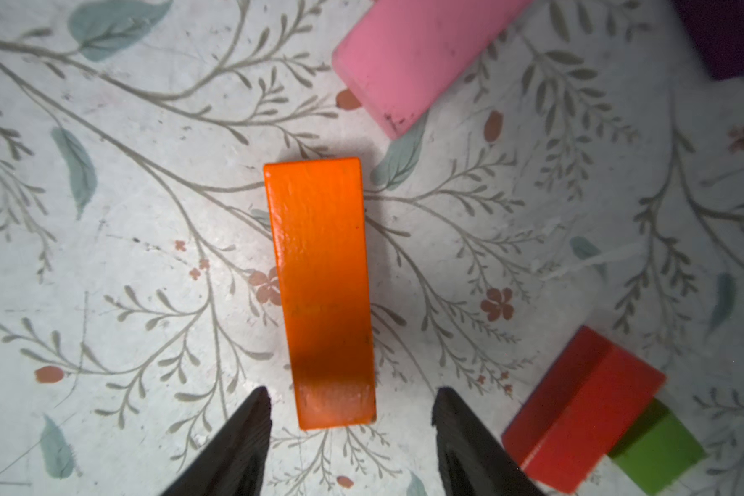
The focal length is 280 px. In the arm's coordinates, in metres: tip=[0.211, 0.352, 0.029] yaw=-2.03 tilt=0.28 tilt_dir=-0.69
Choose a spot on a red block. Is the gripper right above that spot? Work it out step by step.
Red block: pixel (586, 410)
Where the gripper would land: (358, 393)
Offset right in the image ≈ 0.087 m
Offset up in the image ≈ -0.011 m
Image right, in the arm's axes = (cos(yaw), sin(yaw)) = (cos(-2.03), sin(-2.03)) = (-0.443, -0.896)
Image up, in the arm's axes = (-sin(yaw), cos(yaw)) = (0.896, -0.443)
Move = offset right × image right + offset up × image up = 0.087 × (-0.443, -0.896) + (-0.011) × (0.896, -0.443) = (-0.048, -0.073) m
New position = tip + move = (0.211, 0.352) + (-0.048, -0.073) = (0.163, 0.279) m
Length of the move = √((-0.048)² + (-0.073)²) = 0.087 m
Lined up (within 0.02 m)? 0.087 ≥ 0.02, so no
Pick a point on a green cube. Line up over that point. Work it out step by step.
Green cube: pixel (660, 449)
Where the gripper would land: (358, 393)
Offset right in the image ≈ 0.122 m
Offset up in the image ≈ -0.029 m
Image right, in the arm's axes = (cos(yaw), sin(yaw)) = (cos(-2.03), sin(-2.03)) = (-0.443, -0.896)
Image up, in the arm's axes = (-sin(yaw), cos(yaw)) = (0.896, -0.443)
Move = offset right × image right + offset up × image up = 0.122 × (-0.443, -0.896) + (-0.029) × (0.896, -0.443) = (-0.080, -0.096) m
New position = tip + move = (0.211, 0.352) + (-0.080, -0.096) = (0.131, 0.256) m
Length of the move = √((-0.080)² + (-0.096)²) = 0.125 m
Lined up already (within 0.02 m)? 0.125 ≥ 0.02, so no
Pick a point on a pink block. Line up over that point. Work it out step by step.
Pink block: pixel (425, 51)
Where the gripper would land: (358, 393)
Offset right in the image ≈ 0.017 m
Offset up in the image ≈ 0.101 m
Image right, in the arm's axes = (cos(yaw), sin(yaw)) = (cos(-2.03), sin(-2.03)) = (-0.443, -0.896)
Image up, in the arm's axes = (-sin(yaw), cos(yaw)) = (0.896, -0.443)
Move = offset right × image right + offset up × image up = 0.017 × (-0.443, -0.896) + 0.101 × (0.896, -0.443) = (0.083, -0.060) m
New position = tip + move = (0.211, 0.352) + (0.083, -0.060) = (0.294, 0.292) m
Length of the move = √(0.083² + (-0.060)²) = 0.102 m
Lined up already (within 0.02 m)? 0.102 ≥ 0.02, so no
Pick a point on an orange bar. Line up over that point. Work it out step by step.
Orange bar: pixel (323, 291)
Where the gripper would land: (358, 393)
Offset right in the image ≈ -0.011 m
Offset up in the image ≈ 0.037 m
Image right, in the arm's axes = (cos(yaw), sin(yaw)) = (cos(-2.03), sin(-2.03)) = (-0.443, -0.896)
Image up, in the arm's axes = (-sin(yaw), cos(yaw)) = (0.896, -0.443)
Move = offset right × image right + offset up × image up = -0.011 × (-0.443, -0.896) + 0.037 × (0.896, -0.443) = (0.038, -0.007) m
New position = tip + move = (0.211, 0.352) + (0.038, -0.007) = (0.249, 0.345) m
Length of the move = √(0.038² + (-0.007)²) = 0.039 m
Lined up already (within 0.02 m)? 0.039 ≥ 0.02, so no
